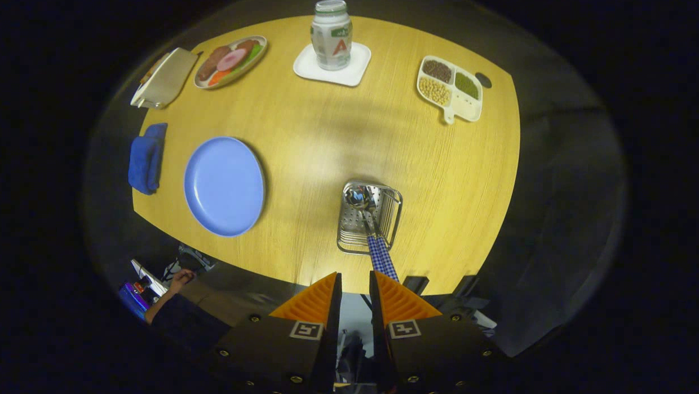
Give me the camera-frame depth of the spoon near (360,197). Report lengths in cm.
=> 31.1 cm.
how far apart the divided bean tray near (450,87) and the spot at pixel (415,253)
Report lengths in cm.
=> 40.4 cm.
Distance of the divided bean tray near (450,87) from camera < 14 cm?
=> No.
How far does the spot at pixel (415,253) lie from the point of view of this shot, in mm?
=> 340 mm.
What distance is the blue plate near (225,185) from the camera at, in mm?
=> 299 mm.
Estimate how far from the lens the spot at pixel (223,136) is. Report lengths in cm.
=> 26.8 cm.
